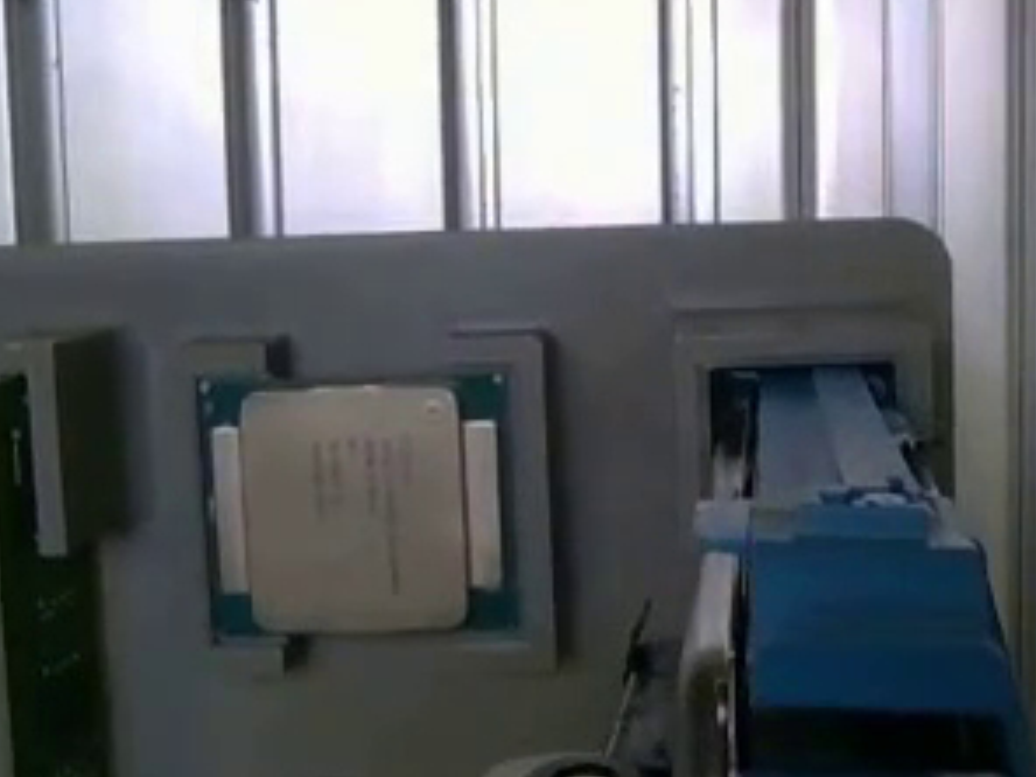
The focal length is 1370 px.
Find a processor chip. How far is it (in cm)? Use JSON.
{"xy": [355, 477], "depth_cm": 23.0}
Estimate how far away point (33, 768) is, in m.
0.225
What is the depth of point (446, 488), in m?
0.230
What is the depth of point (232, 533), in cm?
23.3
